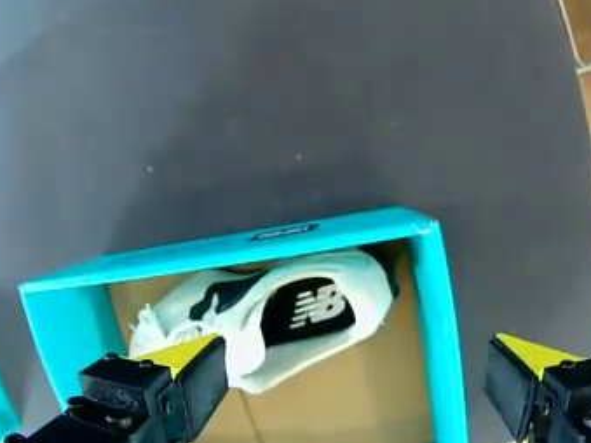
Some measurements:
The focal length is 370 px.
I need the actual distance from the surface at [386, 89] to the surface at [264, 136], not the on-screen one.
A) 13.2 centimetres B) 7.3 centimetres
A
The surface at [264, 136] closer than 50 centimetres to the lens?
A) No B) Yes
B
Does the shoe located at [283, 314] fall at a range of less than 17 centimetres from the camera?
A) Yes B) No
B
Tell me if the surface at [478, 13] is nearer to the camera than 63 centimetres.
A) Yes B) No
A
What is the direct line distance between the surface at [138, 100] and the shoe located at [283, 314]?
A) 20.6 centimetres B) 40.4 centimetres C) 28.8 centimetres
C
